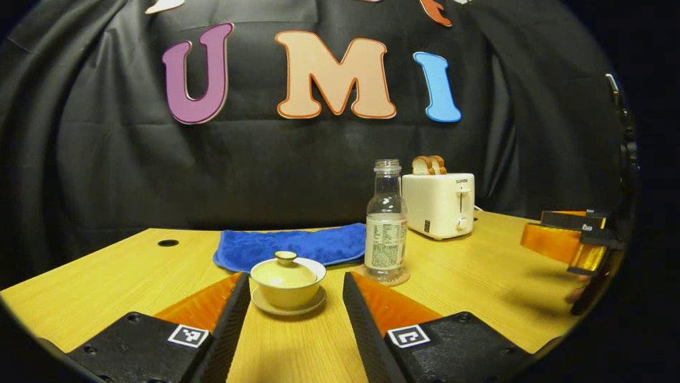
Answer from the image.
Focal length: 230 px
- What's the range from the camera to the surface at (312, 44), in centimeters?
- The camera is 56.0cm from the surface at (312, 44).
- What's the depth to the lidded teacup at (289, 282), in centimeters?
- 22.1cm.
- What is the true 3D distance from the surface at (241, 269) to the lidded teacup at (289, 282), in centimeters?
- 15.7cm
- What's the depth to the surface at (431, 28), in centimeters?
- It's 68.0cm away.
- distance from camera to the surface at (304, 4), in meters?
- Maybe 0.540m.
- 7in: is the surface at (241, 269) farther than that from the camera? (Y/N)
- Y.
